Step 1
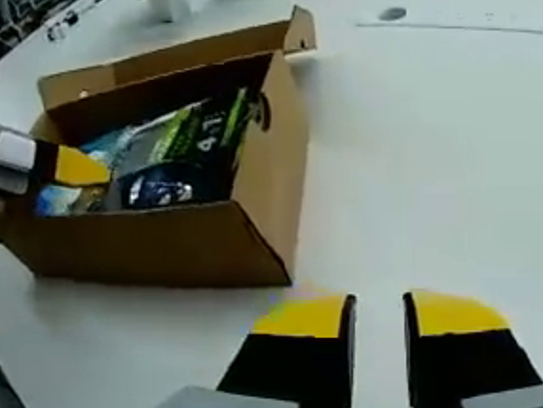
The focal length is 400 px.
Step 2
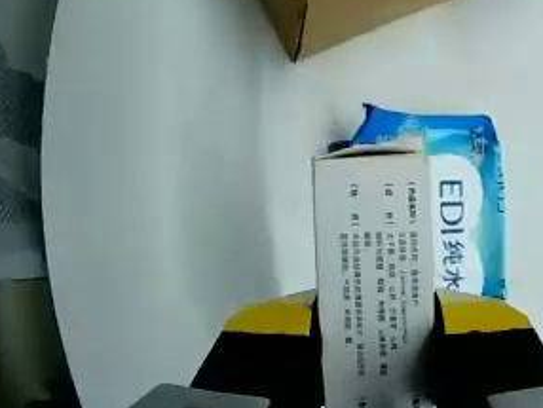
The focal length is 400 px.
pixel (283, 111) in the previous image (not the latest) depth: 11 inches
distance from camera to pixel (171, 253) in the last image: 11 inches
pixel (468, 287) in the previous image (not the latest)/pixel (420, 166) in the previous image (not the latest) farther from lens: pixel (420, 166) in the previous image (not the latest)
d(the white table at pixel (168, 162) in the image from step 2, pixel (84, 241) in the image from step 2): 4 inches
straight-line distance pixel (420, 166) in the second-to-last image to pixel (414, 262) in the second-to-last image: 3 inches
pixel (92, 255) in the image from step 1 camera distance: 12 inches
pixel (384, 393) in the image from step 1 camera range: 8 inches
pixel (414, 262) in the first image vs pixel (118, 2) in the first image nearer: pixel (414, 262) in the first image
